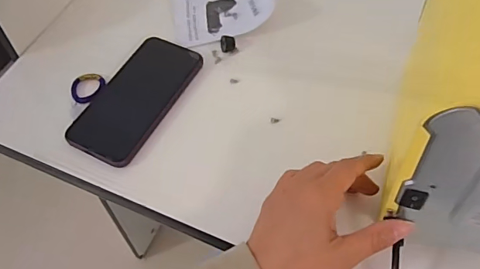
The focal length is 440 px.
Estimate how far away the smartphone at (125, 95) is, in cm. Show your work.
Edges: (176, 44), (91, 155)
Actual size parallel to the image plane ≈ 14.9 cm
Apparent size = √((176 - 91)² + (155 - 44)²) = 140 px
Distance from the camera = focal length × actual size / apparent size = 440 × 14.9 / 140 = 46.8 cm
